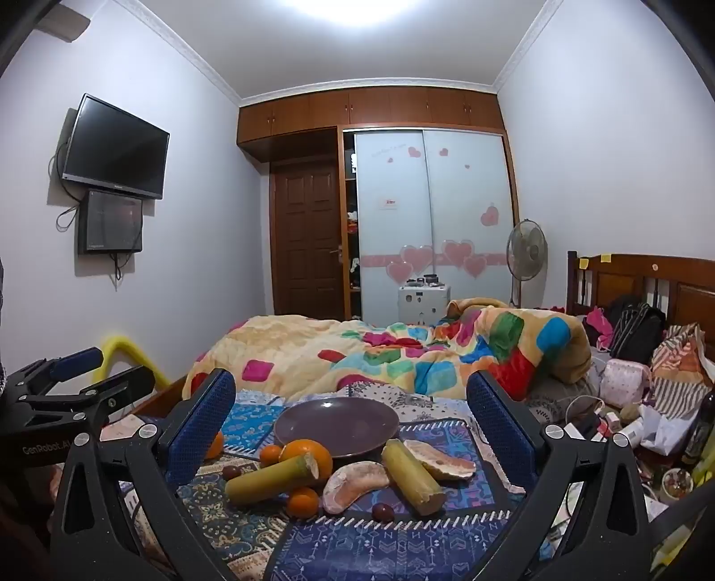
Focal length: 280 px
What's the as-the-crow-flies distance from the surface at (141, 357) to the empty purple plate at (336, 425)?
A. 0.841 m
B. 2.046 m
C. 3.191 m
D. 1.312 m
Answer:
D.
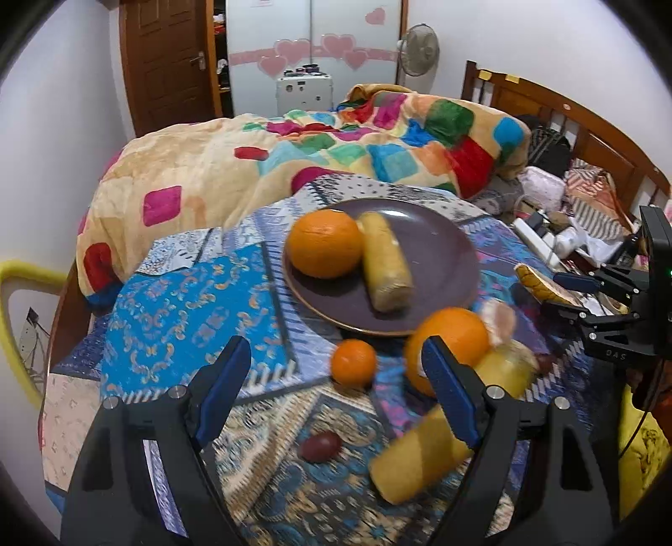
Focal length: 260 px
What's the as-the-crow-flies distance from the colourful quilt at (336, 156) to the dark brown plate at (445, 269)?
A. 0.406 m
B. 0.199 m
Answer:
A.
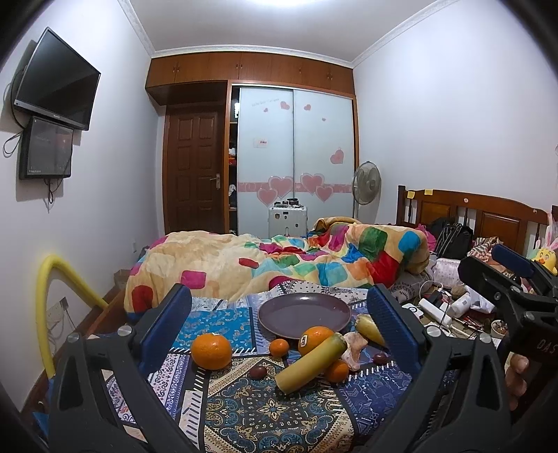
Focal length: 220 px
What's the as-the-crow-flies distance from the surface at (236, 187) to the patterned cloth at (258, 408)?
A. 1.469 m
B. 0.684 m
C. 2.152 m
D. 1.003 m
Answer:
C.
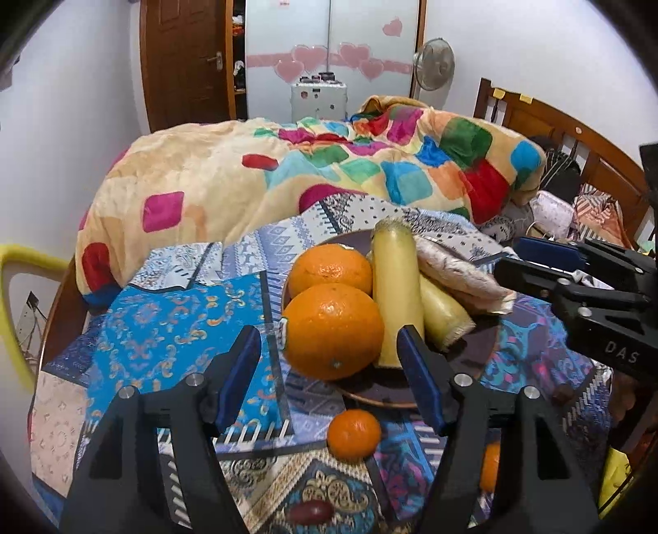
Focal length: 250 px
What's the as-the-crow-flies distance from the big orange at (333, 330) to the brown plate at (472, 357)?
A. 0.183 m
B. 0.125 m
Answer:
B.
